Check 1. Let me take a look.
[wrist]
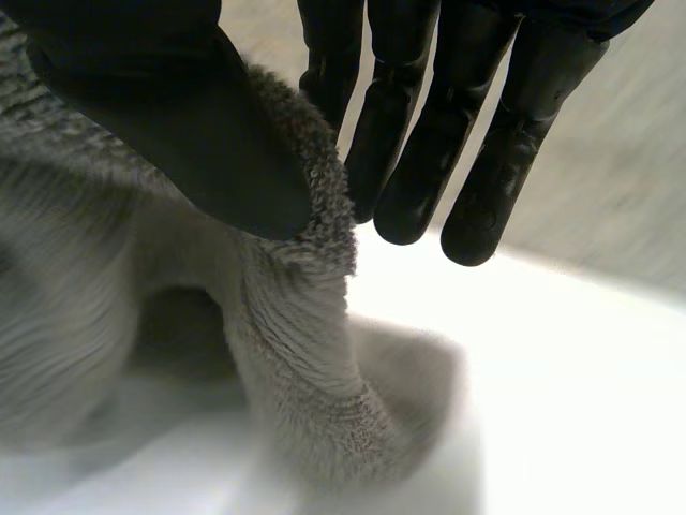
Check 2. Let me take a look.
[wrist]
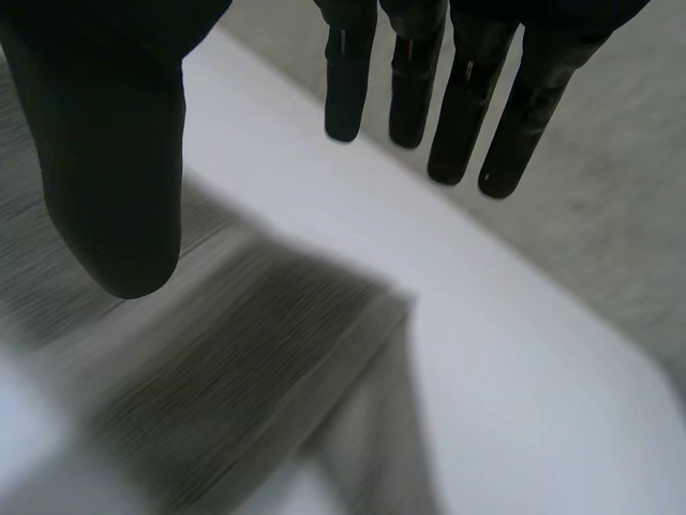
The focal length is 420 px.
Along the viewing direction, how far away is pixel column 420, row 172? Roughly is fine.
Relative to the camera, pixel column 420, row 172 sits at a depth of 65 centimeters.
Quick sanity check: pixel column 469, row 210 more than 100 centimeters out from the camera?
no
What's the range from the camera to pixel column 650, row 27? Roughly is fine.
The depth of pixel column 650, row 27 is 48 centimeters.
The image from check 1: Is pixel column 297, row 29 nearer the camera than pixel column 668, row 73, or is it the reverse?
Measured from the camera, the closer of pixel column 297, row 29 and pixel column 668, row 73 is pixel column 668, row 73.
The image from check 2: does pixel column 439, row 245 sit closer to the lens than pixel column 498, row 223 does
yes
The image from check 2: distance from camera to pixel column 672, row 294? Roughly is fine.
The z-distance from the camera to pixel column 672, row 294 is 57 centimeters.
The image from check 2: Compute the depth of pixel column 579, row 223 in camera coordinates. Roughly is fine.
The camera sees pixel column 579, row 223 at a depth of 58 centimeters.
